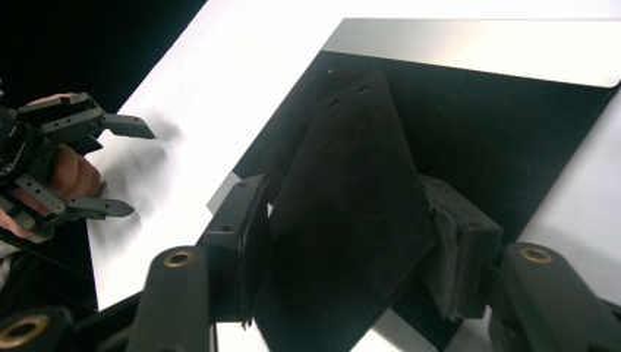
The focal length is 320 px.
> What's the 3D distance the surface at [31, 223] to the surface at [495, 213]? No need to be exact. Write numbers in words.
thirty-one centimetres
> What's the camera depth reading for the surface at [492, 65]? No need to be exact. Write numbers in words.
fourteen centimetres
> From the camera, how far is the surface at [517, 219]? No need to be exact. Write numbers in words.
eleven centimetres
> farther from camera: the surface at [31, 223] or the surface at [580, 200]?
the surface at [31, 223]
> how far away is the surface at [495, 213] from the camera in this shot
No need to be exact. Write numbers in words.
eleven centimetres
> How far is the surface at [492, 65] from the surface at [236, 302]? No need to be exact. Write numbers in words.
fourteen centimetres
